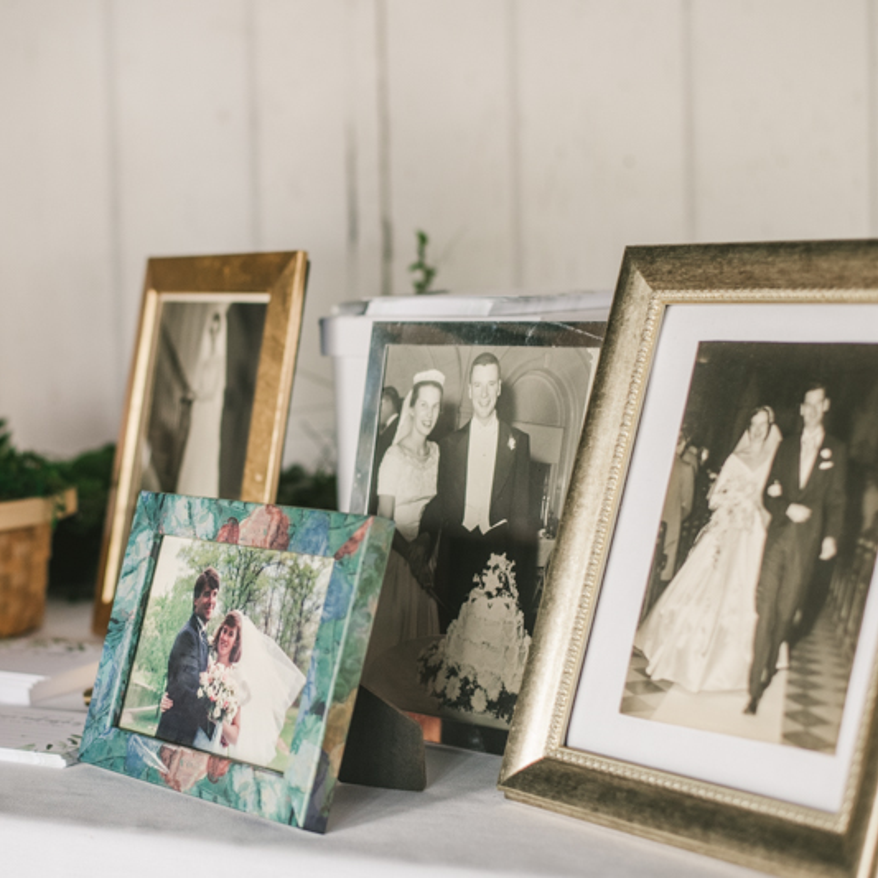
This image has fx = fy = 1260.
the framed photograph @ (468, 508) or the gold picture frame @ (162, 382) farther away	gold picture frame
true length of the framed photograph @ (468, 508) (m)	0.23
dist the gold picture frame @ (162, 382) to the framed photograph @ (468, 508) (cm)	26
